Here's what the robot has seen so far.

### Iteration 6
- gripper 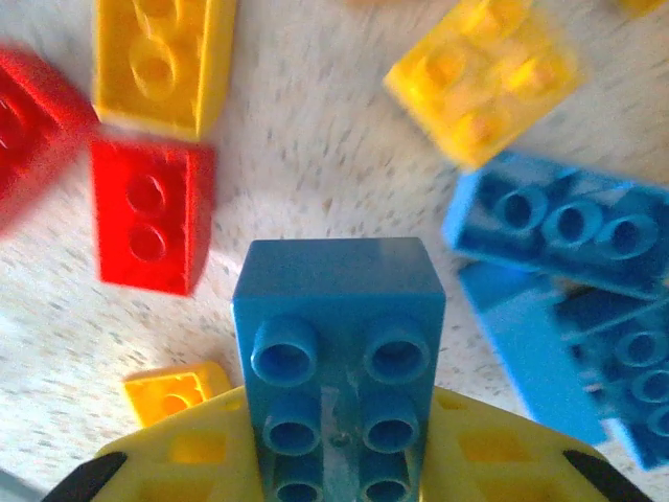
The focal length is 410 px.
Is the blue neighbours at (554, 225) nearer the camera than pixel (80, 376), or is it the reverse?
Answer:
the blue neighbours at (554, 225)
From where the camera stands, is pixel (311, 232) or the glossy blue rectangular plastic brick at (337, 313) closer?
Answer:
the glossy blue rectangular plastic brick at (337, 313)
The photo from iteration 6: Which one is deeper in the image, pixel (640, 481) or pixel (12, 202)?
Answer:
pixel (640, 481)

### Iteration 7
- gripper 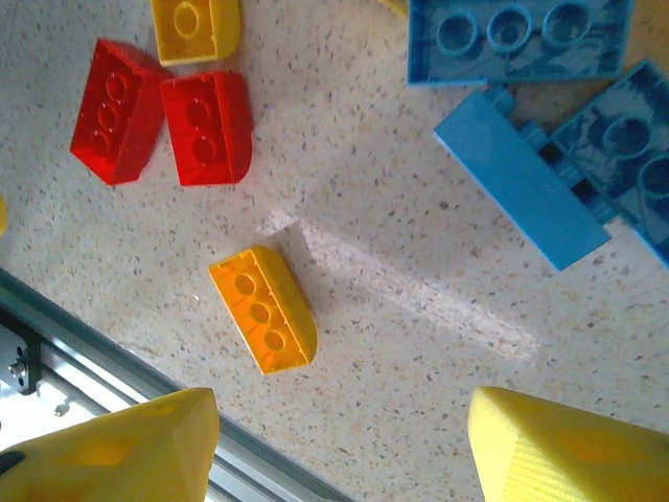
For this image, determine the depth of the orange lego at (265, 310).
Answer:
around 20.3 centimetres
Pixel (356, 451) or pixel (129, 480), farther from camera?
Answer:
pixel (356, 451)
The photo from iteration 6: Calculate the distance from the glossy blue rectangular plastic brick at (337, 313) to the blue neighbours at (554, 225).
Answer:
around 8.4 centimetres
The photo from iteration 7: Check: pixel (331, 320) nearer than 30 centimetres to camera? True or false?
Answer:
true
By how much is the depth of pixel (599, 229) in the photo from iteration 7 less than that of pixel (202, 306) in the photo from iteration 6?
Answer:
3.7 centimetres
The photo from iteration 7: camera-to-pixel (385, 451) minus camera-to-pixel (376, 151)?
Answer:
around 5.2 centimetres
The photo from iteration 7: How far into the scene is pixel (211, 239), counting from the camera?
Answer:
around 22.9 centimetres
